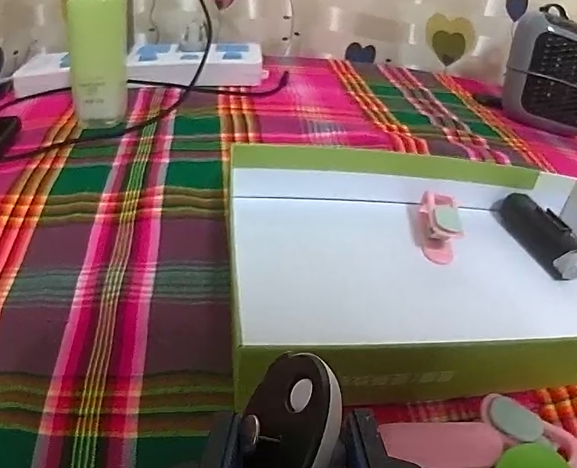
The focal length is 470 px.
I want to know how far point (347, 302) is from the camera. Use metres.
0.213 metres.

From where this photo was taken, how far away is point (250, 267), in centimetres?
22.5 centimetres.

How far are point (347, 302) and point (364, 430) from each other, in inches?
4.5 inches.

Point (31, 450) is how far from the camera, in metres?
0.138 metres.

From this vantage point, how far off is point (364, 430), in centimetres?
10.1 centimetres.

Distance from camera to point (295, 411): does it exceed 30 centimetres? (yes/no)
No.

